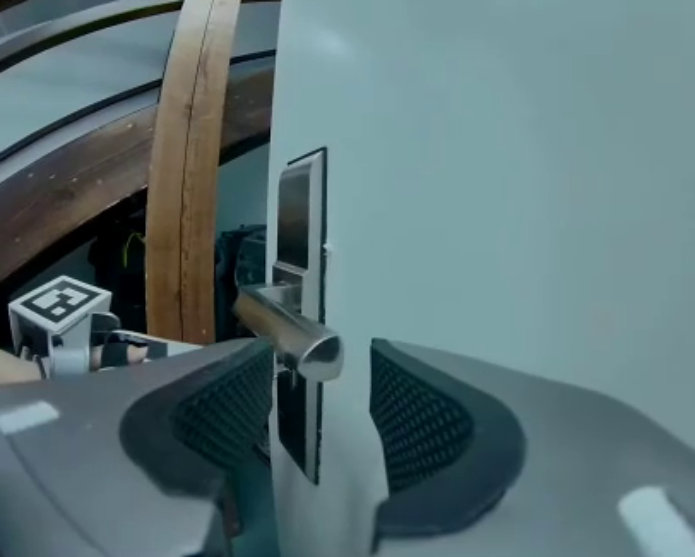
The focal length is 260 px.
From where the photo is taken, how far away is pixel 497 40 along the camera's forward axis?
0.079 m

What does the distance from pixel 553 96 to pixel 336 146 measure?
0.150 m

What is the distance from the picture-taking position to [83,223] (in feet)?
1.462

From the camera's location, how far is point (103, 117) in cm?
111.0

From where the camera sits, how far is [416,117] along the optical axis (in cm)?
12.4

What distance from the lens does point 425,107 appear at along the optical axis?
4.69 inches

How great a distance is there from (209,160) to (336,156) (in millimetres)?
476

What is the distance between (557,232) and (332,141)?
0.166m

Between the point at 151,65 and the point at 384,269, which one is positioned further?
the point at 151,65

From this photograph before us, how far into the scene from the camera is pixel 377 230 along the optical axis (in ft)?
0.529

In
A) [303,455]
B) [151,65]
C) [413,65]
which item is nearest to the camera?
[413,65]

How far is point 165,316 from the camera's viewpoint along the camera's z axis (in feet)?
1.656

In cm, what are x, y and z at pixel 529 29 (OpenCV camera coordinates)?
(8.4, -10.0, 6.7)

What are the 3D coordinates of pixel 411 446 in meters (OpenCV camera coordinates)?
(0.022, 0.057, 0.083)

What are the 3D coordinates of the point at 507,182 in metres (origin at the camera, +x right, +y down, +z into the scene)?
(0.069, -0.037, 0.096)

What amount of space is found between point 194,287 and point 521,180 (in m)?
0.616

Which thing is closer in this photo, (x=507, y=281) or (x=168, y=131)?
(x=507, y=281)

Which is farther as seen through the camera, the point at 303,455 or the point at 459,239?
the point at 303,455

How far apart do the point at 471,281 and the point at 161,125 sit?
0.634 metres

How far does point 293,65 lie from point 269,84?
648mm

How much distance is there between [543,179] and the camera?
8.5 centimetres

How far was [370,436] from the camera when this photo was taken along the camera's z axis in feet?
0.608

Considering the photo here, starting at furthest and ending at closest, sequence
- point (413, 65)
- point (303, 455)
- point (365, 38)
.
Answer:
point (303, 455) → point (365, 38) → point (413, 65)
